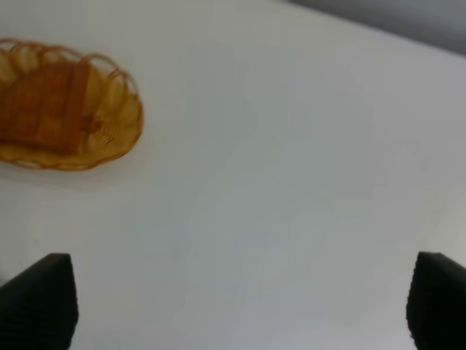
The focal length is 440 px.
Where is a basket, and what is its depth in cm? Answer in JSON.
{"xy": [120, 116], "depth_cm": 39.4}
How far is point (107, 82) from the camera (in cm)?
39.6
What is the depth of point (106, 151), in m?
0.390
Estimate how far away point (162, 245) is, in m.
0.407
